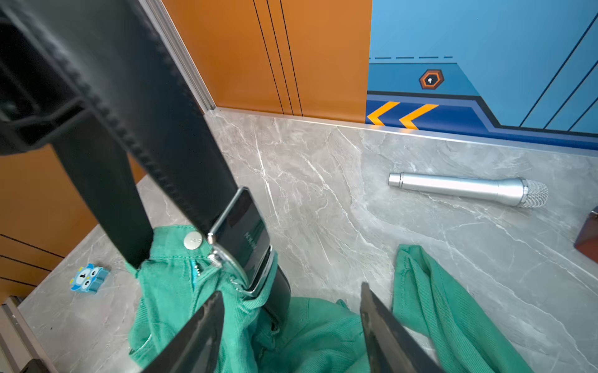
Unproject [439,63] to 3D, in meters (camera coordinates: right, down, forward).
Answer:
(0.306, -0.229, 0.435)

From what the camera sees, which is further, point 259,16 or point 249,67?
point 249,67

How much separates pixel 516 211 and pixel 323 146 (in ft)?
1.293

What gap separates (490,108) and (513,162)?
0.117 meters

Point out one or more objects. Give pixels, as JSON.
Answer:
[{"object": "buckle", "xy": [246, 235]}]

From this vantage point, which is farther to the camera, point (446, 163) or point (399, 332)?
point (446, 163)

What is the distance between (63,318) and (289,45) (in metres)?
0.766

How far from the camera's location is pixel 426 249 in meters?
0.365

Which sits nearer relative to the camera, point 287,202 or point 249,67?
point 287,202

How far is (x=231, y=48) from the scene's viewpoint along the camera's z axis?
0.627 m

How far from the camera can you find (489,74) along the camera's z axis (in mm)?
413

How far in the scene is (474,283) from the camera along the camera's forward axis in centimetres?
32.2

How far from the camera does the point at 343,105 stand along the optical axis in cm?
60.4

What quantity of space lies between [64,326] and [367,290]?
0.638 m

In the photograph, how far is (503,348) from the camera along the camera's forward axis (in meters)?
0.250

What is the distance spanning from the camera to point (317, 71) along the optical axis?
561 mm

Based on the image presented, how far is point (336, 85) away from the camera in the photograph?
0.565 m

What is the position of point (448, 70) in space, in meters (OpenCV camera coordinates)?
(0.326, -0.216, 0.436)
